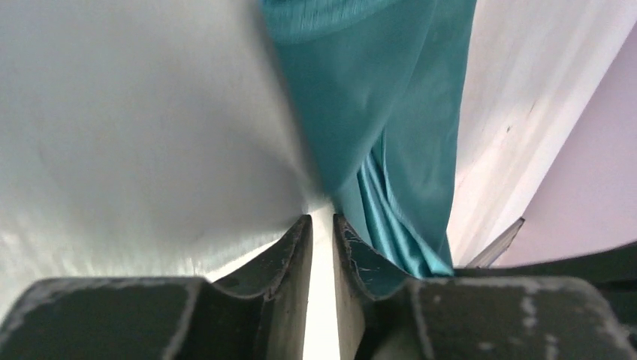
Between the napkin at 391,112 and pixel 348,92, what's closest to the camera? pixel 348,92
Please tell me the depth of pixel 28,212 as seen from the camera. 7.5 centimetres
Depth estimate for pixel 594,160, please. 57.9 centimetres
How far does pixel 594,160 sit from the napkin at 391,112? 63.3 centimetres
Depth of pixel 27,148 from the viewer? 6.9 centimetres
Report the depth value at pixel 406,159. 16.6 centimetres
